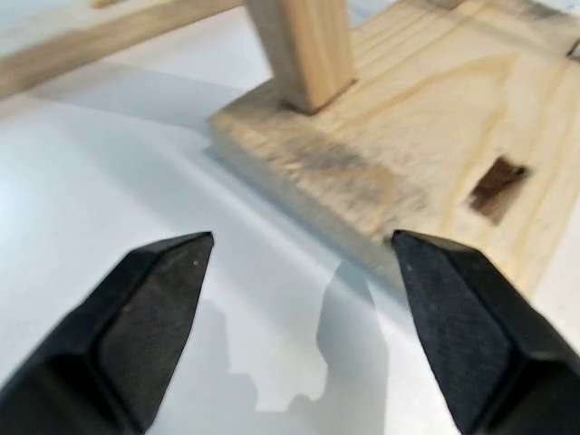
**Question:** Is the camera closer to the surface at <170, 212> than to the surface at <371, 350>?
**Answer:** No

**Question:** Depth estimate for the surface at <303, 46>, please. Measure in inches. Answer in a sentence.
**Answer:** The camera is separated from the surface at <303, 46> by 4.4in.

**Question:** Depth estimate for the surface at <434, 64>, please. Measure in inches. Answer in a sentence.
**Answer:** The surface at <434, 64> is at a depth of 6.0in.

**Question:** I'd like the distance from the camera to the surface at <180, 326>. Measure in inches. Answer in a sentence.
**Answer:** Measured from the camera, the surface at <180, 326> is 3.1in away.

**Question:** Compared with the surface at <445, 253>, is the surface at <548, 184> closer to the camera?
**Answer:** No

**Question:** How much is the distance from the surface at <180, 326> to the surface at <434, 64> in inches? Answer in a sentence.
**Answer:** The surface at <180, 326> and the surface at <434, 64> are 7.1in apart.

